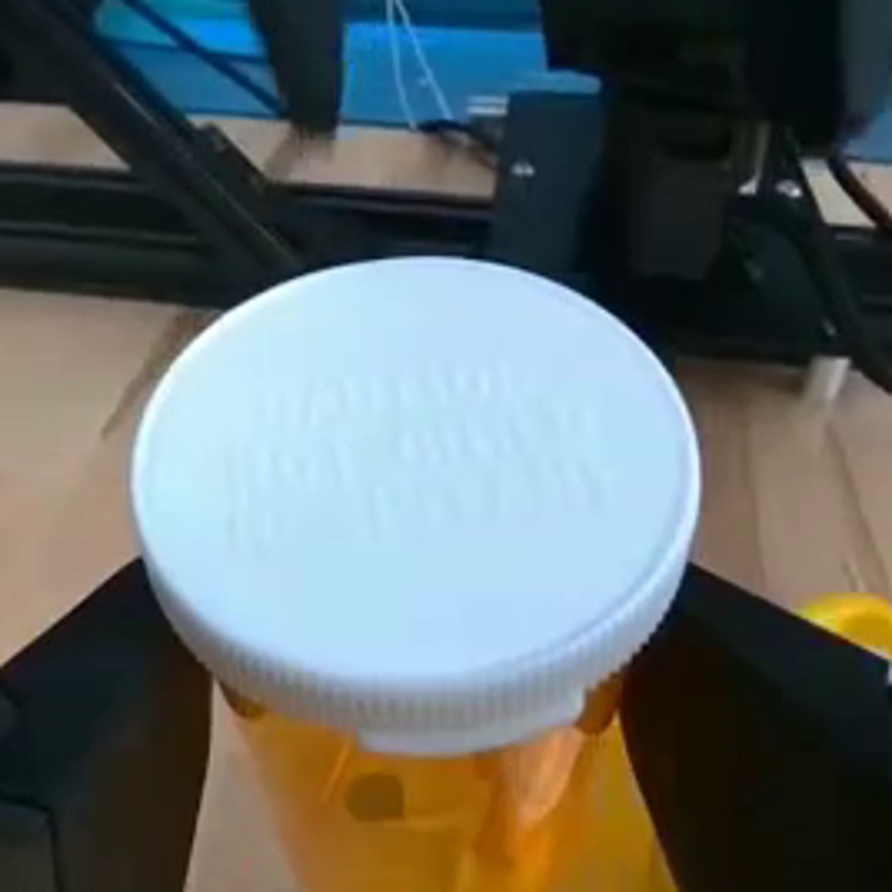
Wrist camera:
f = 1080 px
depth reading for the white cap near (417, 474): 81 millimeters.
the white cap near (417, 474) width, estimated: 42 millimeters.
